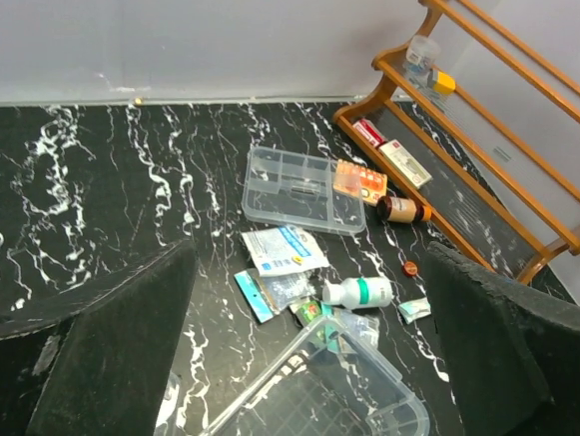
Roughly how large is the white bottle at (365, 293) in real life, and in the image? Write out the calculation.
Physical span ≈ 10.4 cm
Endpoints: (322, 295), (391, 292)
Span in the image = √((391 − 322)² + (295 − 292)²) = 69 px
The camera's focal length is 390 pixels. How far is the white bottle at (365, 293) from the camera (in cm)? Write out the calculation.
Distance = focal length × physical span / span in the image = 390 × 10.4 / 69 = 58.8 cm
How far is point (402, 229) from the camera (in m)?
0.728
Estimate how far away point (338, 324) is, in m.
0.440
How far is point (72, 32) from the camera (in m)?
0.591
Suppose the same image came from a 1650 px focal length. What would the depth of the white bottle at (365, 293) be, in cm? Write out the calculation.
Distance = focal length × physical span / span in the image = 1650 × 10.4 / 69 = 248.7 cm
